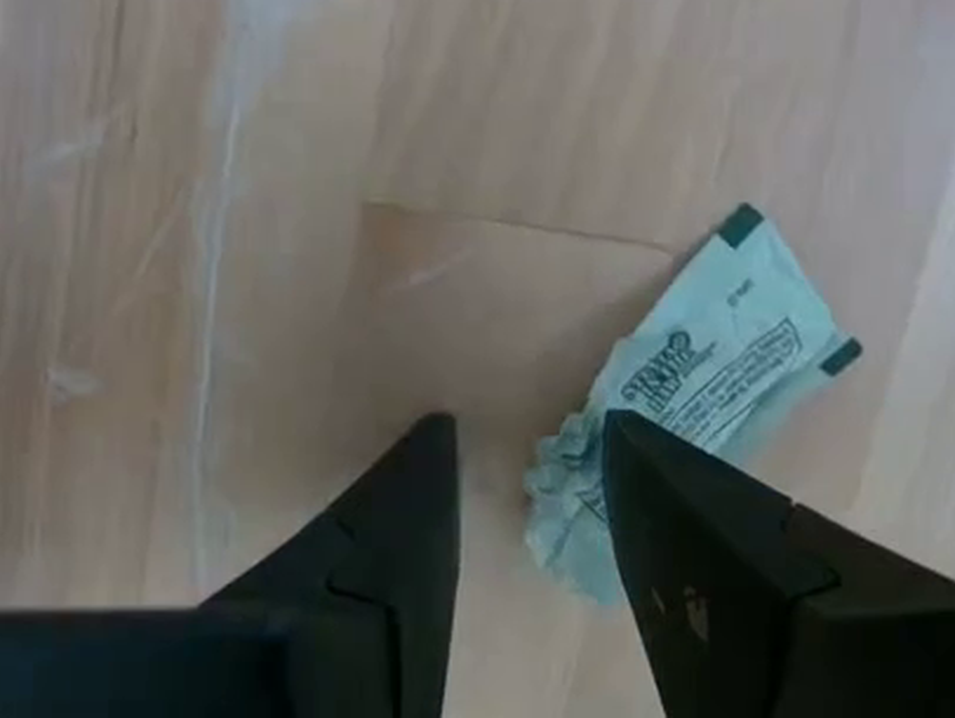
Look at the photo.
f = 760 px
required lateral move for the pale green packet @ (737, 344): right
